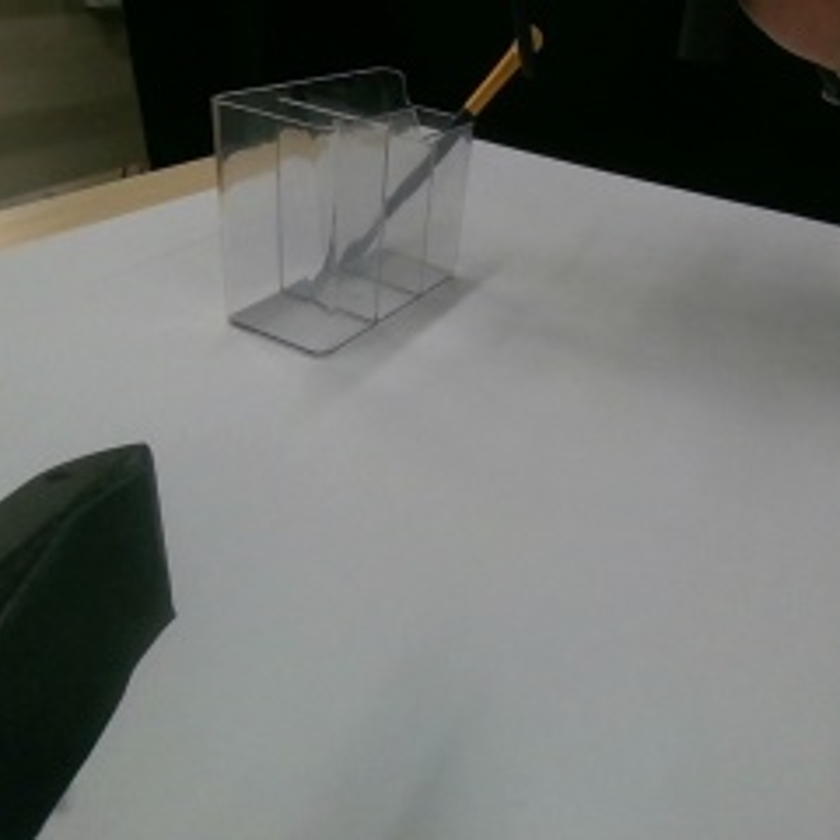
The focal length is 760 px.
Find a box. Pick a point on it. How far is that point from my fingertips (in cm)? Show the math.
Where the fingertips would meet: at (524, 471), depth: about 11.4 cm
Box: at (337, 197), depth: about 30.8 cm
Ahead = object depth - fingertip depth = 30.8 - 11.4 = 19.4 cm
Right of the fingertips: about -5.9 cm
Down from the fingertips: about -9.8 cm
Total distance = sqrt(ahead^2 + right^2 + down^2) = sqrt(19.4^2 + (-5.9)^2 + (-9.8)^2) = 22.5 cm
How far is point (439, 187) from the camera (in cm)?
37.7
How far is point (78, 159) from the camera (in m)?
1.62
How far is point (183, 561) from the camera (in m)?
0.23
